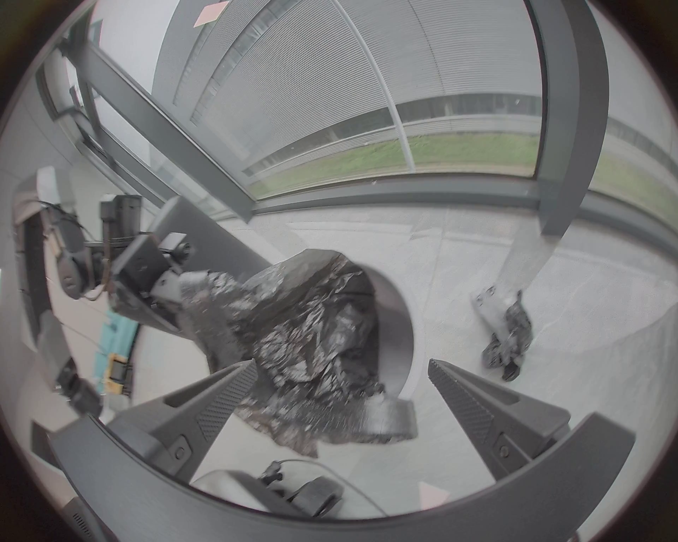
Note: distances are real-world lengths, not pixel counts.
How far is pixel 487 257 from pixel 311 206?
2.367 ft

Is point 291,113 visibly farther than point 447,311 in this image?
Yes

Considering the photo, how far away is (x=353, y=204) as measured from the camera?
2.263 feet

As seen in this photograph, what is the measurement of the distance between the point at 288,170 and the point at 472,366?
0.959 metres

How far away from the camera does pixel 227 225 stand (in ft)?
4.761

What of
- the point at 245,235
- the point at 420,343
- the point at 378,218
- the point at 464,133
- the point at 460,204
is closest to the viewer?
the point at 420,343

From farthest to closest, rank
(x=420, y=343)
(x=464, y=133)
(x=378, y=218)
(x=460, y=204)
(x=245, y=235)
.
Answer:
(x=245, y=235) > (x=378, y=218) > (x=460, y=204) > (x=464, y=133) > (x=420, y=343)

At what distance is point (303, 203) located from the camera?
83.1 cm

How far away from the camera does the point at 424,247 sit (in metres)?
0.465

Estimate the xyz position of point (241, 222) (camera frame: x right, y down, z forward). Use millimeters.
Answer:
(-736, -370, 1269)

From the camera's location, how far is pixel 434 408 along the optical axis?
0.939 feet

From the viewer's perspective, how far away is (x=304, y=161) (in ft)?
2.248

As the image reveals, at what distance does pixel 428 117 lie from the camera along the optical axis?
354 mm

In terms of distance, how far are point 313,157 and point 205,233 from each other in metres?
0.509

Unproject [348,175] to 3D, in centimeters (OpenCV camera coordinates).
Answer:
(4.1, -38.0, 67.3)

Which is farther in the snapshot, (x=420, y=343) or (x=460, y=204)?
(x=460, y=204)

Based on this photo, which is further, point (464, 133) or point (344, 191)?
point (344, 191)

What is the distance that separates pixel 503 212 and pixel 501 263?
164mm

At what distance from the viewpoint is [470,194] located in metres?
0.415

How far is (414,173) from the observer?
534 millimetres

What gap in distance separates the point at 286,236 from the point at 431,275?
644mm

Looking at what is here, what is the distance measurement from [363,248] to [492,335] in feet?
1.346

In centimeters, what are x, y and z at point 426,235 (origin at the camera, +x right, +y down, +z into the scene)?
(24.6, -10.0, 47.7)
